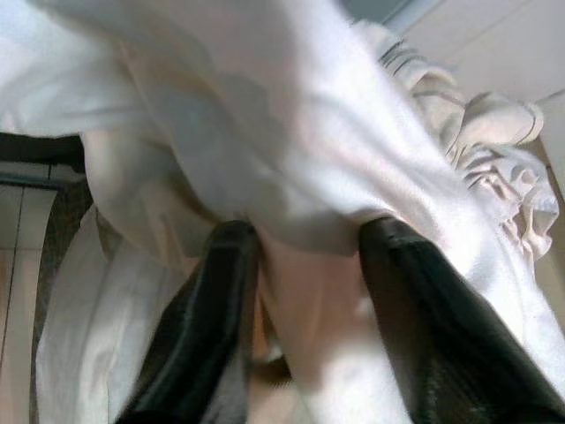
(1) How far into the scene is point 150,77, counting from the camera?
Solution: 11.1 centimeters, roughly.
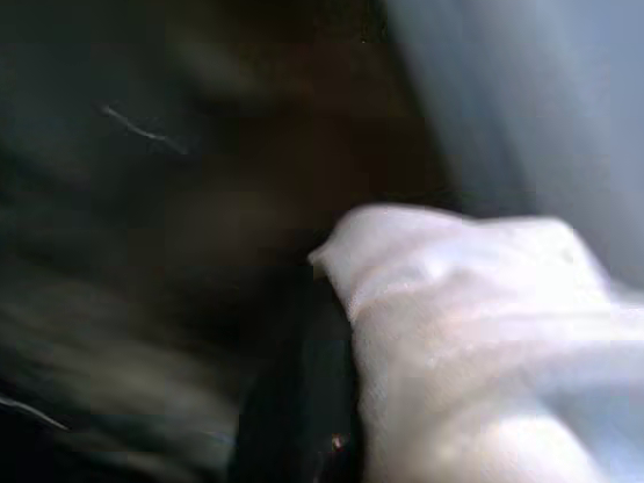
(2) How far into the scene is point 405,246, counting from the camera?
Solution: 8.2 centimeters, roughly.
